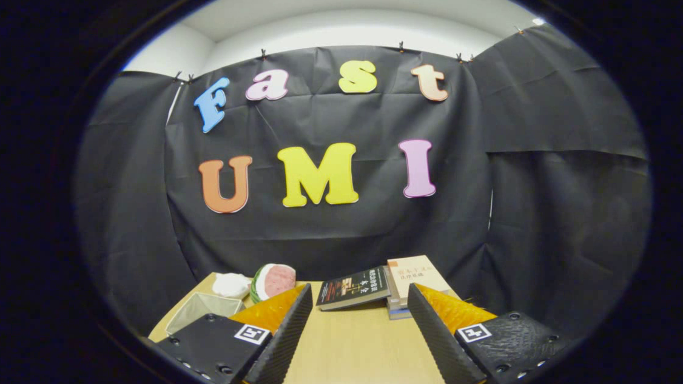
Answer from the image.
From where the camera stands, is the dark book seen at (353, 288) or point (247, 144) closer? The dark book seen at (353, 288) is closer.
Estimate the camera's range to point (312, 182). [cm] Its depth is about 88.3 centimeters.
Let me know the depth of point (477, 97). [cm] The depth is 77.9 centimeters.
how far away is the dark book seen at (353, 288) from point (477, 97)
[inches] Roughly 49.4 inches in a straight line.
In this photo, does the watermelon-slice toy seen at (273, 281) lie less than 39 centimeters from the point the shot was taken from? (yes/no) no
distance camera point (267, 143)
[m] Close to 0.878 meters.
